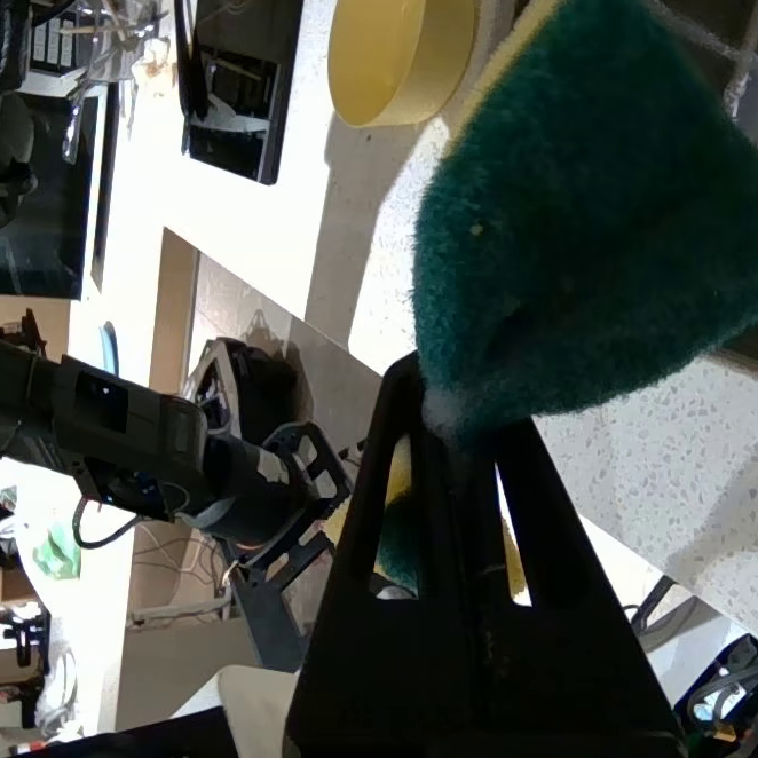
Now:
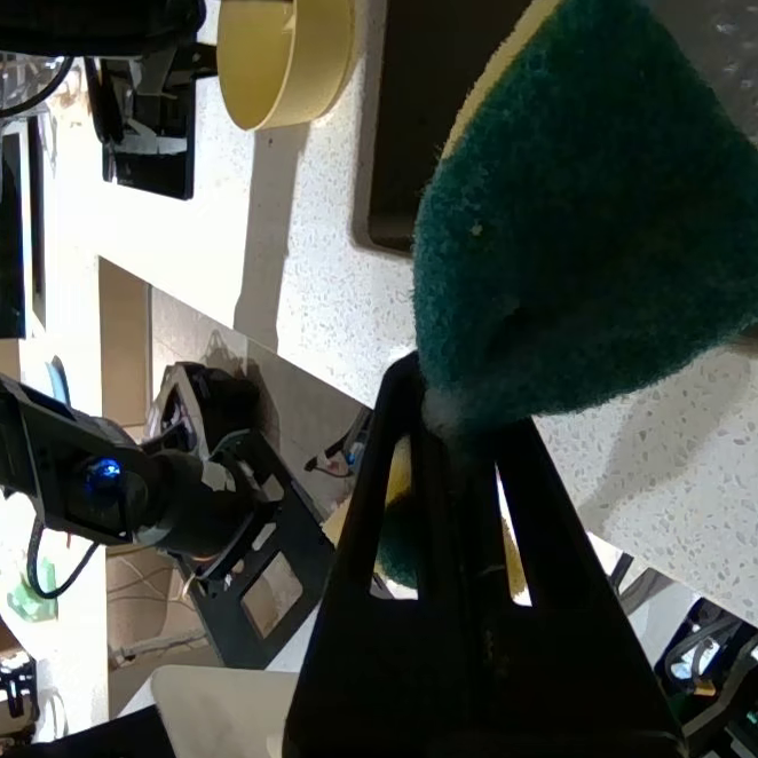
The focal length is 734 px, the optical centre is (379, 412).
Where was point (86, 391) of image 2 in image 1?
[136, 361]
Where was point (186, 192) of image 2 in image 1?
[264, 175]
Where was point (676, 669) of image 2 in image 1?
[697, 709]
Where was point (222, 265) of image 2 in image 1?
[294, 253]
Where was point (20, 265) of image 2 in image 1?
[84, 226]
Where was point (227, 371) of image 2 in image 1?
[266, 352]
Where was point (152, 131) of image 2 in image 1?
[231, 108]
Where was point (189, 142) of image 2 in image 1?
[274, 126]
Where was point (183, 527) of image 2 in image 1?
[234, 514]
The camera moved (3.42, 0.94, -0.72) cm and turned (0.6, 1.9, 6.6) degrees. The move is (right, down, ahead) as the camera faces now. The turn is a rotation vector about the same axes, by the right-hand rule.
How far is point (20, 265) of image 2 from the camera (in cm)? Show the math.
Match in image 1: (84, 226)
Lens distortion: small
With the camera's turn undone = (84, 226) rotated by (-0.6, -1.9, -6.6) degrees = (37, 268)
Parallax in x = 37 - 20 = 17 px
Pixels from centre = 37 - 379 = -342 px
Depth = (focal length * move right - pixels from centre * move ahead) / parallax = (734 * 3.42 - (-342) * (-0.72)) / 17 = (2510.28 - 246.24) / 17 = 2264.04 / 17 = 133.2 cm
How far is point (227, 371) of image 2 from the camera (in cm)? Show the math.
Match in image 1: (266, 352)
Lens distortion: small
With the camera's turn undone = (266, 352) rotated by (-0.6, -1.9, -6.6) degrees = (235, 374)
Parallax in x = 235 - 227 = 8 px, too small to triangulate
Depth ≈ 273.8 cm
